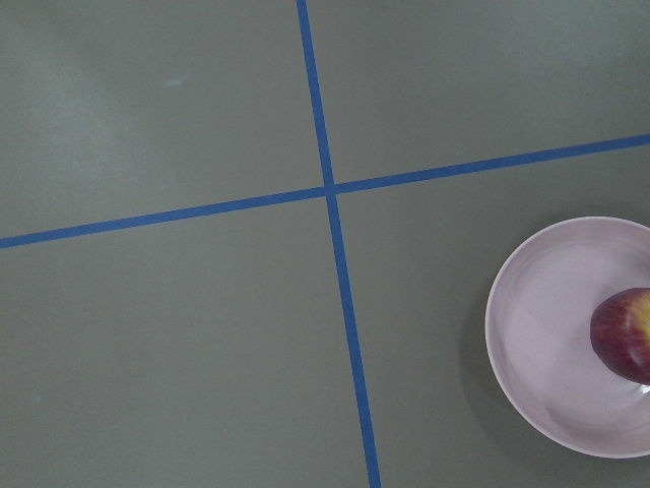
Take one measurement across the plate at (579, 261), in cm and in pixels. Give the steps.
Physical span ≈ 19.1 cm
Edge pixels: (567, 221), (567, 446)
Span in pixels = 446 − 221 = 225 px
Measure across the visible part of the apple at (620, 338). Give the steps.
Physical span ≈ 6.7 cm
Edge pixels: (620, 292), (620, 375)
Span in pixels = 375 − 292 = 83 px
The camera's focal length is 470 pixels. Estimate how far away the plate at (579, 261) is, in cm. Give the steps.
Depth = focal length × physical span ÷ span in pixels = 470 × 19.1 ÷ 225 = 39.9 cm
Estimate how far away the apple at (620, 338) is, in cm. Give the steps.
Depth = focal length × physical span ÷ span in pixels = 470 × 6.7 ÷ 83 = 37.9 cm
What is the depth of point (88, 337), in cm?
45.8
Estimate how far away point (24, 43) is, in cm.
51.9
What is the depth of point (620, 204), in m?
0.44
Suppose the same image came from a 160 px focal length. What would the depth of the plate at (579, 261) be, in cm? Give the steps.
Depth = focal length × physical span ÷ span in pixels = 160 × 19.1 ÷ 225 = 13.6 cm
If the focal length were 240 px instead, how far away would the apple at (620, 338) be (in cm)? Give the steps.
Depth = focal length × physical span ÷ span in pixels = 240 × 6.7 ÷ 83 = 19.4 cm
